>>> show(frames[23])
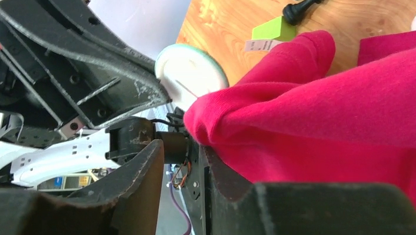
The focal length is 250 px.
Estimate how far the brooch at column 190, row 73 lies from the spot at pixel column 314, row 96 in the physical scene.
about 0.057 meters
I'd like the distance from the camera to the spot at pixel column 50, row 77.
about 0.168 meters
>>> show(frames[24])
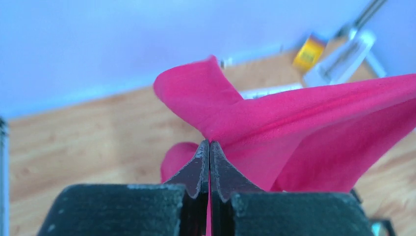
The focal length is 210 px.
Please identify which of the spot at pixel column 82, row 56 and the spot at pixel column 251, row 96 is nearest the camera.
the spot at pixel column 82, row 56
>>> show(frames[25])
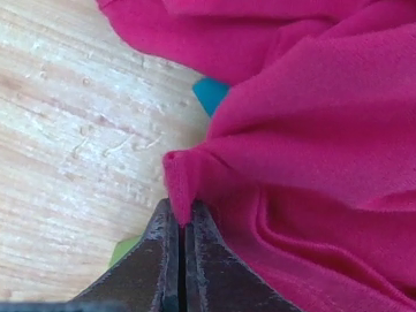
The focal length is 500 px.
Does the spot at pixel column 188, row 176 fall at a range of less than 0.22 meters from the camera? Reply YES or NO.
YES
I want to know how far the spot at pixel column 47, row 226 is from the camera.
about 0.195 meters
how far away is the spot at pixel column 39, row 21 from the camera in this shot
about 0.183 meters
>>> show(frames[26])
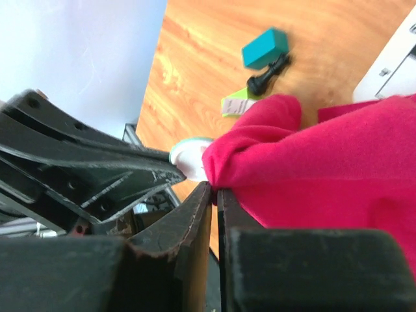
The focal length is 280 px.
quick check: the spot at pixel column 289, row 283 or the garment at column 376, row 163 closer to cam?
the spot at pixel column 289, row 283
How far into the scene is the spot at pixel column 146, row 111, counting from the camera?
about 0.619 meters
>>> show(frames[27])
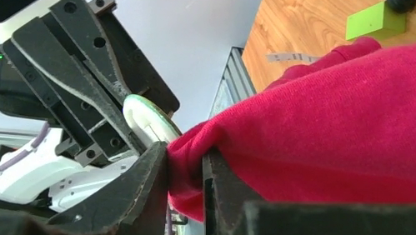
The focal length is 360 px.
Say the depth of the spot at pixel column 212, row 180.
about 0.099 meters
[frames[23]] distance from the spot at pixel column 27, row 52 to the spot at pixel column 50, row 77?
about 0.021 meters
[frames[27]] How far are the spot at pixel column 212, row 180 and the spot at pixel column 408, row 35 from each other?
about 0.283 meters
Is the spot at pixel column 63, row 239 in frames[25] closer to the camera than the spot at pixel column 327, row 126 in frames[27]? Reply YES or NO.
NO
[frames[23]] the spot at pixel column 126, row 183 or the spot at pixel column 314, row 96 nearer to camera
the spot at pixel column 126, row 183
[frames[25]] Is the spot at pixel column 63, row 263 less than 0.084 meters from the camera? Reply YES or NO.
NO
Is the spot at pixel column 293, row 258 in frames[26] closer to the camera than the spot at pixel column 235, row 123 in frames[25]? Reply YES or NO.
YES
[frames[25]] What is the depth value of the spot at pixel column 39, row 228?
about 0.195 meters
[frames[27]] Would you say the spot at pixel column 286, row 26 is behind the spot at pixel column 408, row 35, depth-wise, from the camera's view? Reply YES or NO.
YES
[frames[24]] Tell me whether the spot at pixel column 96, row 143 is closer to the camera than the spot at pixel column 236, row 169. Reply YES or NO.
NO
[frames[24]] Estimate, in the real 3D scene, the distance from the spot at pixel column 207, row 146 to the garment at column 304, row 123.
about 0.085 meters
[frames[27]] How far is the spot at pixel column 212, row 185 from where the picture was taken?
about 0.095 meters
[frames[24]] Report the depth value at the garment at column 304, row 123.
about 0.165 meters
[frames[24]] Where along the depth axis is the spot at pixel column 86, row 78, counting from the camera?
about 0.544 meters
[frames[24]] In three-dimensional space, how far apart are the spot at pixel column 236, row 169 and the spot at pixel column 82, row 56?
about 0.523 meters
